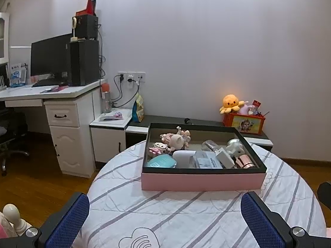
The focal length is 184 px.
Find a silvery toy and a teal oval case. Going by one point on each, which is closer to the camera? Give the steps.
Silvery toy: pixel (234, 145), depth ≈ 47.7 cm
Teal oval case: pixel (161, 161), depth ≈ 41.6 cm
Depths: 41.6 < 47.7
Answer: teal oval case
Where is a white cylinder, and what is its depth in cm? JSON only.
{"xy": [182, 158], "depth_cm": 42.4}
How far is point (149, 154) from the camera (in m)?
0.482
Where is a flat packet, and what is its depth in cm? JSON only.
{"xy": [208, 163], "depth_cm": 42.0}
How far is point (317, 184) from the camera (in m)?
1.396
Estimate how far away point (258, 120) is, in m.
1.374
